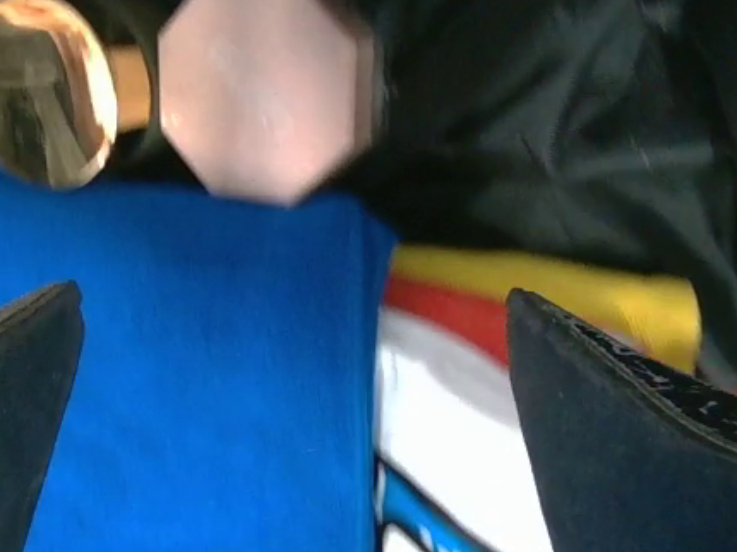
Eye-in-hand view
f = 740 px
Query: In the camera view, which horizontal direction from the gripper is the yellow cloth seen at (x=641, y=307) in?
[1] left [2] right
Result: 2
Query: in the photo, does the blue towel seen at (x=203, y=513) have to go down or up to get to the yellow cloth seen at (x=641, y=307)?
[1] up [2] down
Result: 1
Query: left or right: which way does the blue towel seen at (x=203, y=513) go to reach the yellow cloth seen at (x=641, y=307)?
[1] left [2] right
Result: 2
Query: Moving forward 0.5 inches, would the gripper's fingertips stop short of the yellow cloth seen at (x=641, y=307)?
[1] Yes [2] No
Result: 1
